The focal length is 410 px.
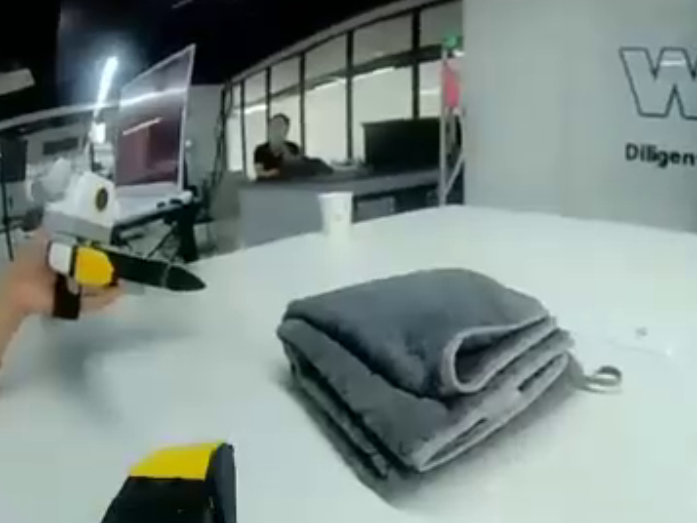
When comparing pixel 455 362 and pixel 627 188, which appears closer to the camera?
pixel 455 362

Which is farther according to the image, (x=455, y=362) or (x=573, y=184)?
(x=573, y=184)

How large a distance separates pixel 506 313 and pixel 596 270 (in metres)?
0.341

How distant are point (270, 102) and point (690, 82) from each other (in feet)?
16.728

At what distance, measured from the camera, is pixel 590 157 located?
7.283 ft

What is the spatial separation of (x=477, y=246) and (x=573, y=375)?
0.439 metres

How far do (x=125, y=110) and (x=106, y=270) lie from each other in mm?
657

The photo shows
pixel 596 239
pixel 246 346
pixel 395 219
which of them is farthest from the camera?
pixel 395 219

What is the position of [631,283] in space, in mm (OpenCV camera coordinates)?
(369, 30, 452)

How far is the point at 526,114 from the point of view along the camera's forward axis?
2432 mm

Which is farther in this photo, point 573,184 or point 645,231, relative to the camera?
point 573,184

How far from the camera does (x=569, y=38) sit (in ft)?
6.890

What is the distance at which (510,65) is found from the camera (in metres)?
2.410

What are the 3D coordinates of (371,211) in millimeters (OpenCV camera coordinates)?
(147, -319, 2657)

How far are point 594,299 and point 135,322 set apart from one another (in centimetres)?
57.3

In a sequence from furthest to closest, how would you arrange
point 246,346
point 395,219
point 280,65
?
point 280,65, point 395,219, point 246,346

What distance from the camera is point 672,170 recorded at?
183.2cm

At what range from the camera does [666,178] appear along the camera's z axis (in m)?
1.871

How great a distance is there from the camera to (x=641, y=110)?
1.897 meters

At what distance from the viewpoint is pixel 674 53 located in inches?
64.30

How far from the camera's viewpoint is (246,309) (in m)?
0.505

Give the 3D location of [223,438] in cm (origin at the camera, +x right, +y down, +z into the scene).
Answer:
(-9.4, 12.1, 26.6)

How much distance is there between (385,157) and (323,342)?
3.756 m
